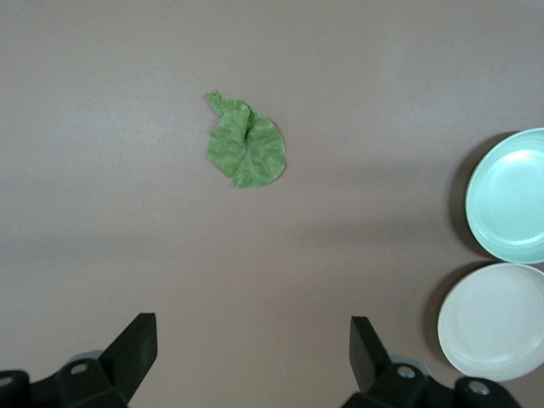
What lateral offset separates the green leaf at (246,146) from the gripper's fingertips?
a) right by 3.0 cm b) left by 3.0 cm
b
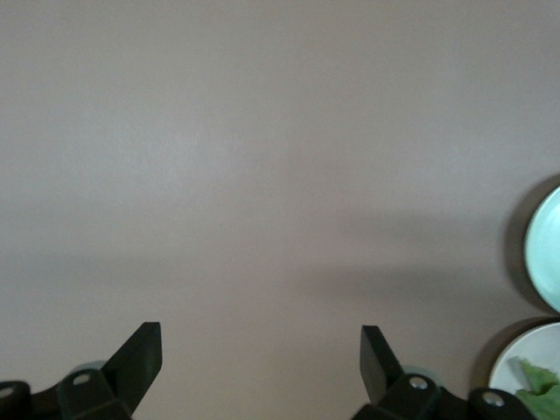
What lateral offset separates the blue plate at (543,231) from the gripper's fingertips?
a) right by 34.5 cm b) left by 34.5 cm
a
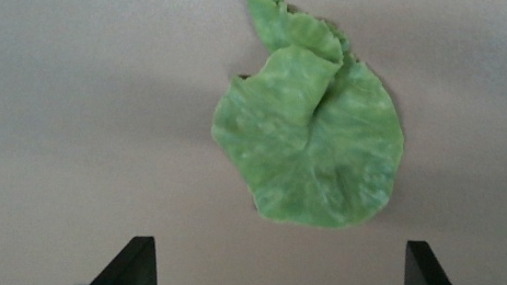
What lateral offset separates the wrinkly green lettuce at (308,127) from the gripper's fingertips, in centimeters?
Right by 1.0 cm.
